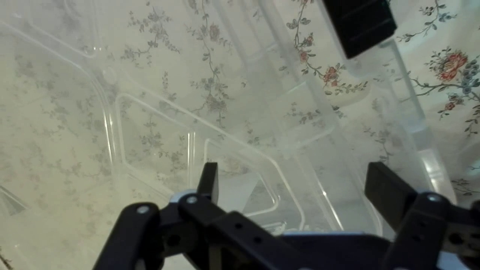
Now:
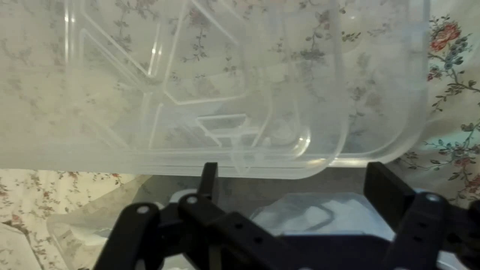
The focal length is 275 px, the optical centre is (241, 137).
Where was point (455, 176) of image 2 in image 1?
out of view
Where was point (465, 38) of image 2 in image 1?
[474, 61]
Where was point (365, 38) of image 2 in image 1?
[373, 85]
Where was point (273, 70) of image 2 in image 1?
[294, 132]
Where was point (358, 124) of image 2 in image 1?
[393, 163]
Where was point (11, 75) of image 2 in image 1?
[68, 188]
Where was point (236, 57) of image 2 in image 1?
[256, 128]
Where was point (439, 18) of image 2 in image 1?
[441, 52]
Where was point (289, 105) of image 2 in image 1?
[319, 160]
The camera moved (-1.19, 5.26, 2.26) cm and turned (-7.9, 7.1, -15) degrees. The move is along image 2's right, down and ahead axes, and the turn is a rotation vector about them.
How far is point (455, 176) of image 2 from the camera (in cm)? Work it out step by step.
In image 1: out of view, so can't triangulate
Estimated depth ≈ 38.7 cm
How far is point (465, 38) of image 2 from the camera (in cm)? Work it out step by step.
In image 1: (474, 61)
Lens distortion: small
With the camera's turn undone = (474, 61) rotated by (7.9, -7.1, 15) degrees = (442, 84)
Parallax in y = 84 - 38 = 46 px
Pixels from centre = 84 - 137 = -53 px
Depth = (focal length · move down - pixels from centre · move ahead) / parallax = (275 · 5.26 - (-53) · 2.26) / 46 = (1446.5 - (-119.78)) / 46 = 1566.28 / 46 = 34.0 cm
